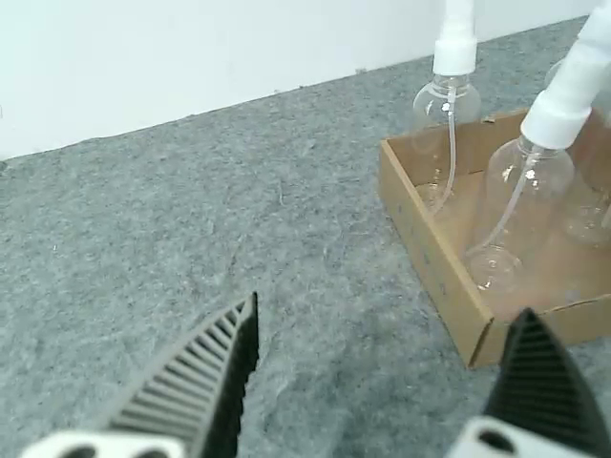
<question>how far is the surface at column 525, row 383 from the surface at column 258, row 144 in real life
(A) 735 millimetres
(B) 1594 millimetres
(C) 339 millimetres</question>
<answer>(C) 339 millimetres</answer>
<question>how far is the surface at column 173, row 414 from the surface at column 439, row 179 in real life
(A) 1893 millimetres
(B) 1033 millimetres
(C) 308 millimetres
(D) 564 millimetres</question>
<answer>(C) 308 millimetres</answer>
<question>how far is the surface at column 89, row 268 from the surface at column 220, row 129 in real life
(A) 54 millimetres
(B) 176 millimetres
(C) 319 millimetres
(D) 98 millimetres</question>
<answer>(B) 176 millimetres</answer>
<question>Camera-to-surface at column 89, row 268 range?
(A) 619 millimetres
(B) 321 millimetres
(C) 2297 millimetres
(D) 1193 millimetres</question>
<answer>(B) 321 millimetres</answer>
